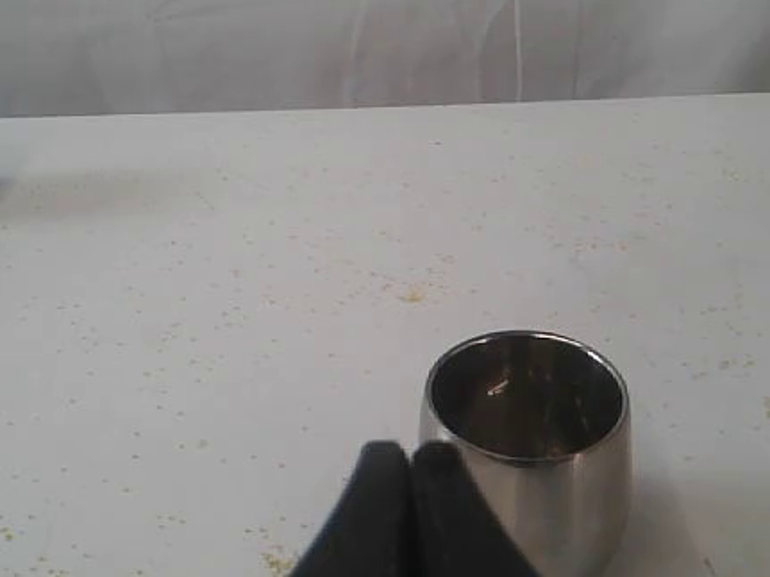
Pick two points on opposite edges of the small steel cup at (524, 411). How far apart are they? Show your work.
Real size: about 8.4 cm
Edges: (464, 344), (624, 523)
Apparent size = sqrt((624 - 464)^2 + (523 - 344)^2) = 240 px
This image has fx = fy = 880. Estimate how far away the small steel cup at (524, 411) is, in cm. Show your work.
Depth = focal length * real size / apparent size = 880 * 8.4 / 240 = 30.8 cm
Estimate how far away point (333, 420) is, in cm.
38.8
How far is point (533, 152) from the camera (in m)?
0.634
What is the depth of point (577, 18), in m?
0.752
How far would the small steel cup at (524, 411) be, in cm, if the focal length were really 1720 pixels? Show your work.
Depth = focal length * real size / apparent size = 1720 * 8.4 / 240 = 60.2 cm
